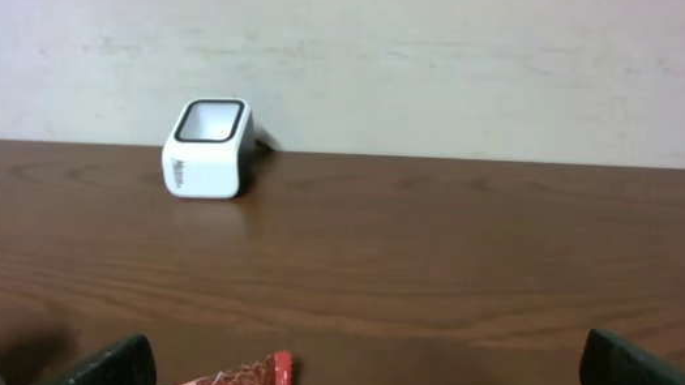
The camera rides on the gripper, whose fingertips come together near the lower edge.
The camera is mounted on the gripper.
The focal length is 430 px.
Depth-wise, along the approach, the boxy white scanner lies in front of the fingers by 39 centimetres.
To grasp the boxy white scanner, the jaws have to slide left.
